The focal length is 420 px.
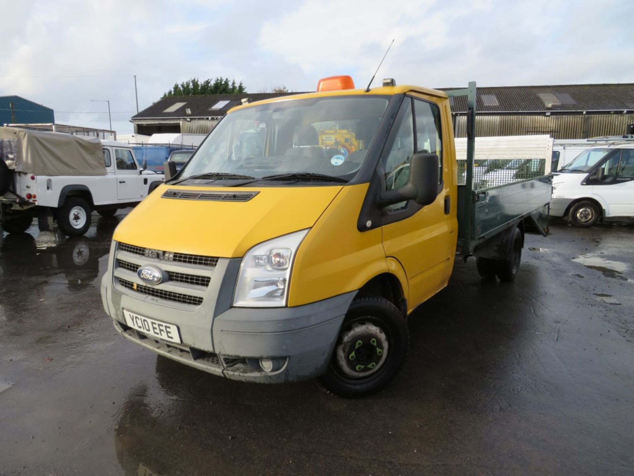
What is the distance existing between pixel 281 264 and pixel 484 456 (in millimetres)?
1650

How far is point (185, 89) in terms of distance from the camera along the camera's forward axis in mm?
52500

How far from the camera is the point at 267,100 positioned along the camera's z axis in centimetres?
390

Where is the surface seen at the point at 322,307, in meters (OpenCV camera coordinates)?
(0.03, 0.41, 2.54)

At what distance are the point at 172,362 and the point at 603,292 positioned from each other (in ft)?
17.8

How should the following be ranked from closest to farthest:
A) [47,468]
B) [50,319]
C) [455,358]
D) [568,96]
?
[47,468] < [455,358] < [50,319] < [568,96]

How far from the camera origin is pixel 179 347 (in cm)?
268

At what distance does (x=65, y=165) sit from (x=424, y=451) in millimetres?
9727

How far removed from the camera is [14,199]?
29.0ft

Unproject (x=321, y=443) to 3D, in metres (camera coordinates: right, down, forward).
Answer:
(0.03, 1.28, 2.63)

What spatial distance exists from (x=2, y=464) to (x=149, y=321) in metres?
1.12

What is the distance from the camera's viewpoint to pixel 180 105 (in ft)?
124

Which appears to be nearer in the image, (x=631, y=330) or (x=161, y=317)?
(x=161, y=317)

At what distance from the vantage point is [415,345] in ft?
13.1

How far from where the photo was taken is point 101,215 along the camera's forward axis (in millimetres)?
12867

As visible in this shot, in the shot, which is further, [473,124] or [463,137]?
[463,137]

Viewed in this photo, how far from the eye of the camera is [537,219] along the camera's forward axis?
258 inches

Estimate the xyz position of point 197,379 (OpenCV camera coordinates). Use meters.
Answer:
(-0.95, 1.12, 3.37)

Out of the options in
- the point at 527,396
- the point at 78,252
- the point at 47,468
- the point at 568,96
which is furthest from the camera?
the point at 568,96

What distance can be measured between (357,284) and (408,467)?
1094mm

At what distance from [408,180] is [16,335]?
4153mm

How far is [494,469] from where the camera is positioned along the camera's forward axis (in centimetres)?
241

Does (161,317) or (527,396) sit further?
(527,396)
